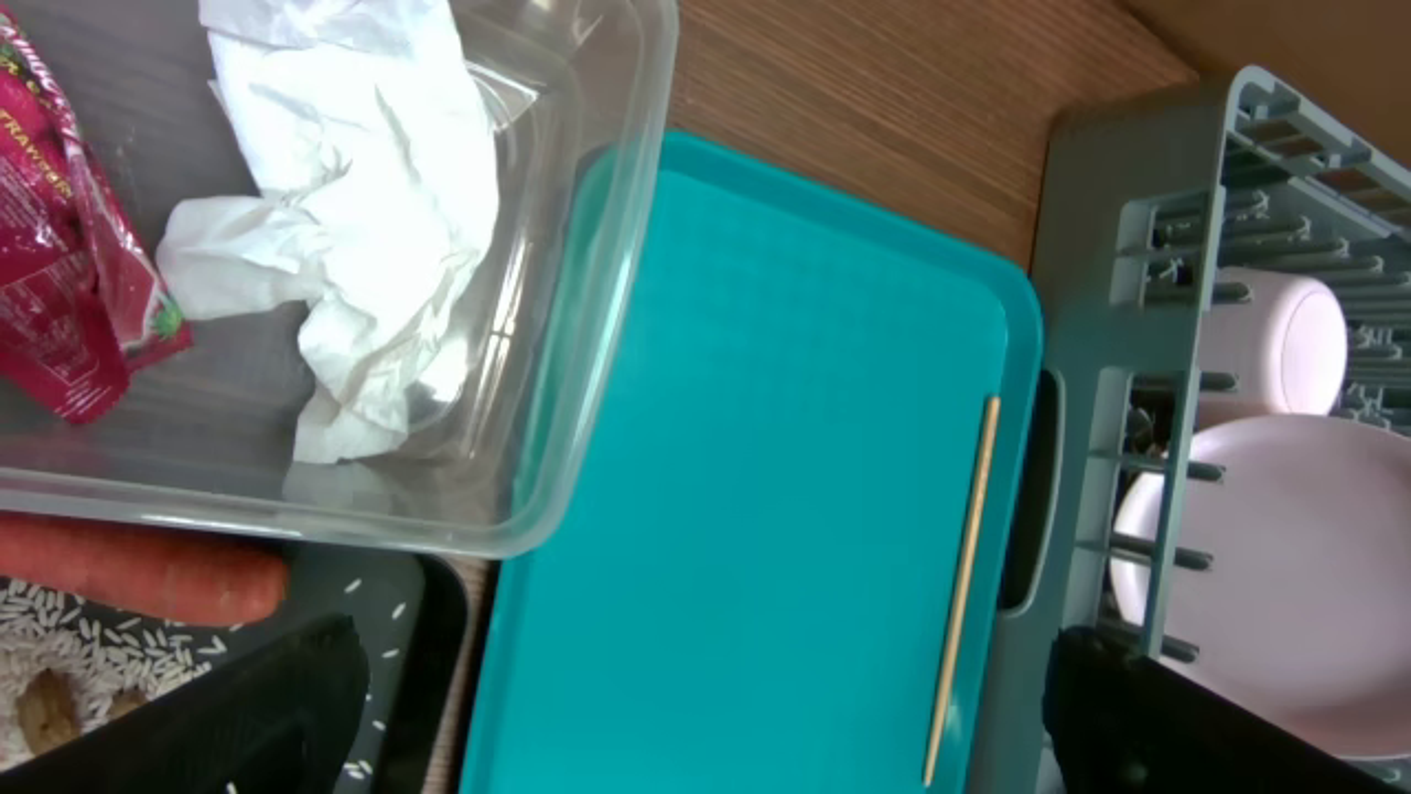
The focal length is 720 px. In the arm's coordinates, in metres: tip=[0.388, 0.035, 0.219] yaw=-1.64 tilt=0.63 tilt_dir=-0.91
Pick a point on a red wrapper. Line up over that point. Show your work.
Red wrapper: at (91, 316)
Where the gripper would land: (443, 453)
Error right in the picture ~ -0.106 m
Error up in the picture ~ 0.051 m
Picture right, in the arm's axes = (cos(yaw), sin(yaw)) = (cos(-1.64), sin(-1.64)) = (-0.069, -0.998)
Picture up, in the arm's axes = (-sin(yaw), cos(yaw)) = (0.998, -0.069)
Move = error right * picture right + error up * picture up = -0.106 * (-0.069, -0.998) + 0.051 * (0.998, -0.069) = (0.058, 0.102) m
New position = tip + move = (0.388, 0.035) + (0.058, 0.102) = (0.446, 0.137) m
Length of the move = sqrt(0.058**2 + 0.102**2) = 0.117 m
Lined up to begin with (within 0.02 m)? 0.117 >= 0.02, so no
